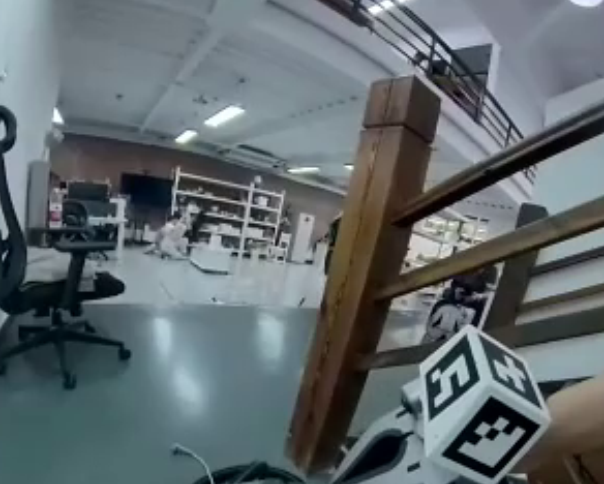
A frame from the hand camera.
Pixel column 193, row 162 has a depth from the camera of 20.2ft.
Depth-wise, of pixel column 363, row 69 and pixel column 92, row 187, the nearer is pixel column 363, row 69.
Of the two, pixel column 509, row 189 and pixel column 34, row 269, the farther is pixel column 509, row 189.
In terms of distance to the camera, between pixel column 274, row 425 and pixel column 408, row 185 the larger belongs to pixel column 274, row 425.
